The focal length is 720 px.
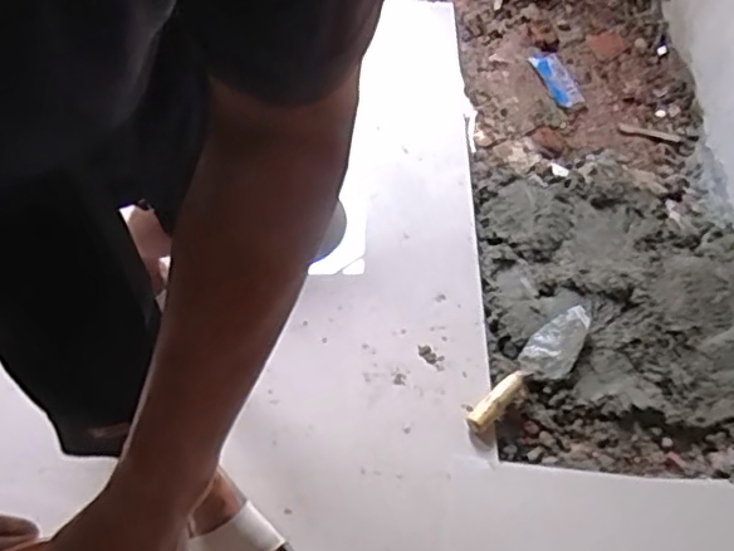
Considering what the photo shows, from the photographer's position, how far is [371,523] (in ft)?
3.517

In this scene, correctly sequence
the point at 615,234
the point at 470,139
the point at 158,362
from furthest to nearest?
the point at 470,139, the point at 615,234, the point at 158,362

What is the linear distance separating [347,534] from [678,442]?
1.806 feet

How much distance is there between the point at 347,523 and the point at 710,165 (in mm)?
1049

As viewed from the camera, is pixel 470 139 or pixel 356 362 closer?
pixel 356 362

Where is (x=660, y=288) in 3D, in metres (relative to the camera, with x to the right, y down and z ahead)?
(0.541, 0.024, 1.337)

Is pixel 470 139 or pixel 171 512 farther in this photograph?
pixel 470 139

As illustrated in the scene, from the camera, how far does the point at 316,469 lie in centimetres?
110.9

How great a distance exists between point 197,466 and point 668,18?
1738mm

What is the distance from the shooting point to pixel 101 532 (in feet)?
1.199

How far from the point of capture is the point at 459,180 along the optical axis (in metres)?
1.478

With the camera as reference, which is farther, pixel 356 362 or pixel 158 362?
pixel 356 362

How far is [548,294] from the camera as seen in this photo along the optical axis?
1317 millimetres

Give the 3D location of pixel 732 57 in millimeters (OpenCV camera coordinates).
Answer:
(704, -420, 1399)

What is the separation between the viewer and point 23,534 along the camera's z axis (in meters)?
0.544

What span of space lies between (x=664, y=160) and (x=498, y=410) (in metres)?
0.731

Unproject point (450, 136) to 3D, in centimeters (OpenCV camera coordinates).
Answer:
(17.9, -29.7, 154.7)

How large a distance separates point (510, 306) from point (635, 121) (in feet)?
1.979

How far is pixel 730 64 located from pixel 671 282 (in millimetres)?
445

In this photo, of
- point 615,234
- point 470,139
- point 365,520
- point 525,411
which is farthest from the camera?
point 470,139

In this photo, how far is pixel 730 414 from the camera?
1.191 metres

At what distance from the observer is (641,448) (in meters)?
1.175

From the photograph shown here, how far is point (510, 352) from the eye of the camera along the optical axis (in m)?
1.254
